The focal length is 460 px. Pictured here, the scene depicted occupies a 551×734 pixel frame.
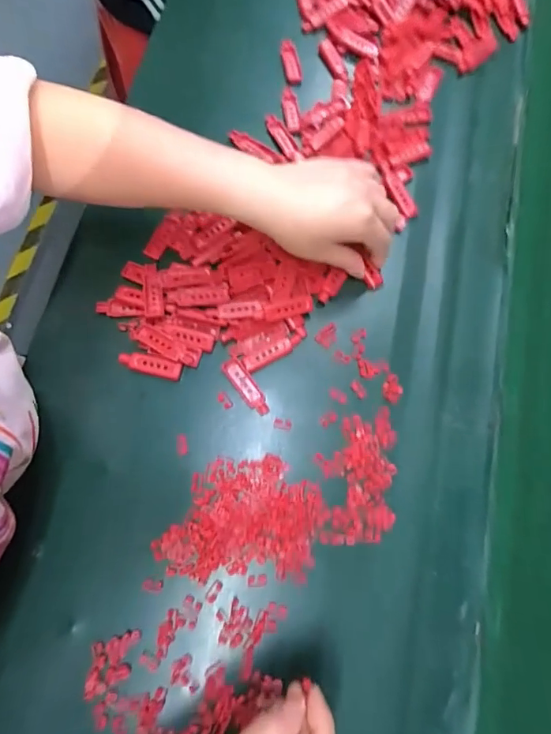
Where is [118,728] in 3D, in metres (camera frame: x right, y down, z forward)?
(-0.111, 0.255, 0.326)

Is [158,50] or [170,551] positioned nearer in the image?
[170,551]

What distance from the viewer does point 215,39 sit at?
53.5 centimetres

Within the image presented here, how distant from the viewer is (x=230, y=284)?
408mm

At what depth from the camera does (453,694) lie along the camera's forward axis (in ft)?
1.078

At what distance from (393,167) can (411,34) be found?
16.7 cm

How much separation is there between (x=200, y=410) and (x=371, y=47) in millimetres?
423

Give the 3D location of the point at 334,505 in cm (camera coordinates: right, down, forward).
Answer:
(4.7, 11.1, 36.7)

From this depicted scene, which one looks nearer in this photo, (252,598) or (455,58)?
(252,598)

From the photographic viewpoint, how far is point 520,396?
0.946 meters

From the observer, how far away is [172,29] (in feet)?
1.801

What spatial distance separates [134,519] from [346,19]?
1.792ft

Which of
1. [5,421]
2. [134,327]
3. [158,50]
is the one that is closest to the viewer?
[5,421]

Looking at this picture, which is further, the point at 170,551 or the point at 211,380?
the point at 211,380

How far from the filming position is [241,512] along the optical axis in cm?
36.1

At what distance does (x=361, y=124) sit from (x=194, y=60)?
230mm

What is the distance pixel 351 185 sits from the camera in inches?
13.68

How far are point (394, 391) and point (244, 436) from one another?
13.4cm

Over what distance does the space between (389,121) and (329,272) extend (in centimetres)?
17.7

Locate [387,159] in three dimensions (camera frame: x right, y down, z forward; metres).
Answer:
(0.110, -0.203, 0.446)

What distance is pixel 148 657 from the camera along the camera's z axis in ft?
1.101

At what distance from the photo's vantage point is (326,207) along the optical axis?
13.31 inches

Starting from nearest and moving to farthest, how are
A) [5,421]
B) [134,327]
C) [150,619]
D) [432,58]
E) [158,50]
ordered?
[5,421] < [150,619] < [134,327] < [432,58] < [158,50]
